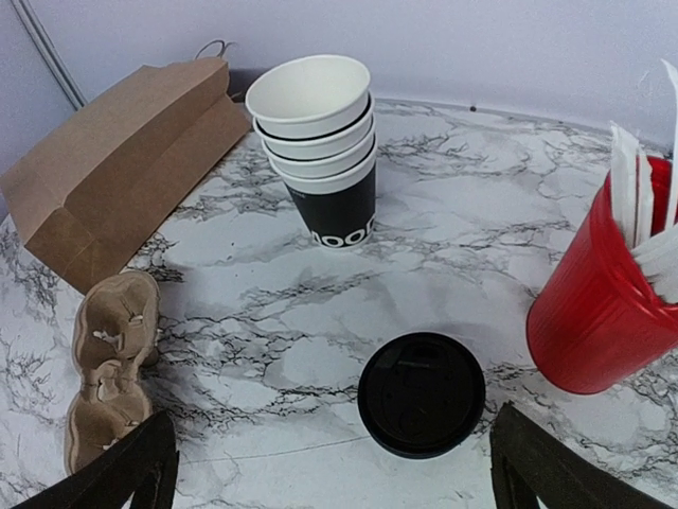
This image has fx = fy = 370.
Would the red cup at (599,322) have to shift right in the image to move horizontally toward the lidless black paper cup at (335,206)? no
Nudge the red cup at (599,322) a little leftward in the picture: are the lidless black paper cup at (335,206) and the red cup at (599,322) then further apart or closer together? closer together
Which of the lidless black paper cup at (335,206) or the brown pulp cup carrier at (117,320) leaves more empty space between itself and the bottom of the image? the lidless black paper cup
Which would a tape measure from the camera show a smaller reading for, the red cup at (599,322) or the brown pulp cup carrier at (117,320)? the red cup
